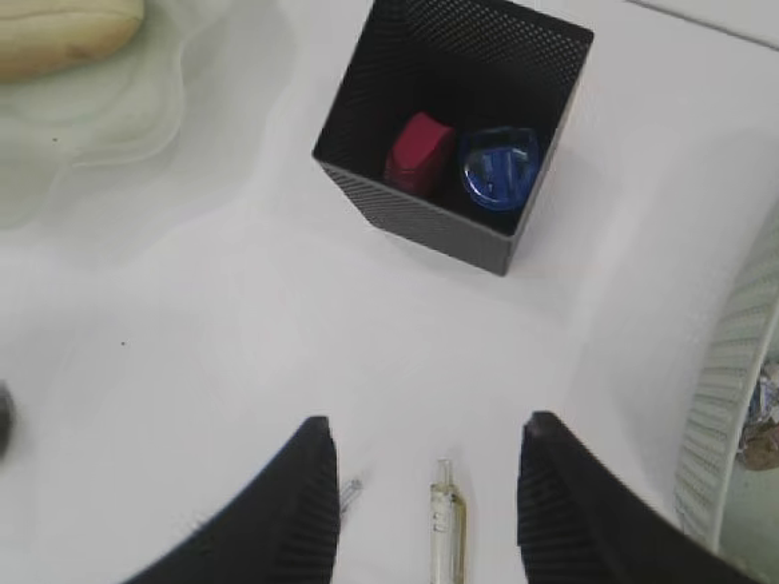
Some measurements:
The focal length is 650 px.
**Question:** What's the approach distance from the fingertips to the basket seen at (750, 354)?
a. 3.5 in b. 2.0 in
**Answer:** a

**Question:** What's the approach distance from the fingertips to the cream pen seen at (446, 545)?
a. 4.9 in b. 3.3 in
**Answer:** a

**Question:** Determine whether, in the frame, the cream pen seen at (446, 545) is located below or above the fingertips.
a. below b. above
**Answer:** a

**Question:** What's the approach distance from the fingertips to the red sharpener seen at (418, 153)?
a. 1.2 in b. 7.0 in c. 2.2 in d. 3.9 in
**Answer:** b

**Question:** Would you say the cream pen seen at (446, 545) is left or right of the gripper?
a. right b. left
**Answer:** a

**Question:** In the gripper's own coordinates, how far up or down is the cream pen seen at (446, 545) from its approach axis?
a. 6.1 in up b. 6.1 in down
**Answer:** b

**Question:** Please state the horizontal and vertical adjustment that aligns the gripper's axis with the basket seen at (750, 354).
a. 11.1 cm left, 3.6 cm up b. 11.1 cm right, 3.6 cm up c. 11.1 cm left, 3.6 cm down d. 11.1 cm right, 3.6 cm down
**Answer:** d

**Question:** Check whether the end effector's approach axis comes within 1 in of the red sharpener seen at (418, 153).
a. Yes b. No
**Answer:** a

